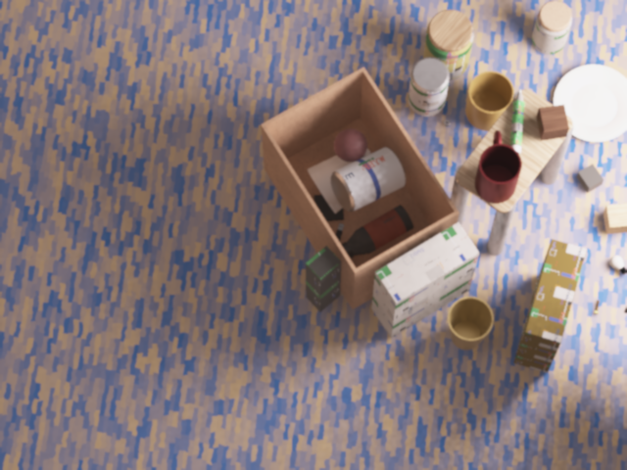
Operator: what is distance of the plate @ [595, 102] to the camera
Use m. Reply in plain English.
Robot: The depth is 3.66 metres.
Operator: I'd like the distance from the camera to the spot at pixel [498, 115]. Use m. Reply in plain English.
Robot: Approximately 3.58 metres.
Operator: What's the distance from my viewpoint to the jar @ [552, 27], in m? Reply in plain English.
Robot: Its depth is about 3.59 metres.
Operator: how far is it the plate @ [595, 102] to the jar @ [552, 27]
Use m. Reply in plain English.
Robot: Straight line: 0.17 metres.
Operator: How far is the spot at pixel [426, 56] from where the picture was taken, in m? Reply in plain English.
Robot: 3.63 metres or so.
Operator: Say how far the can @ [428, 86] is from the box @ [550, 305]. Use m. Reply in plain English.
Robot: 0.46 metres
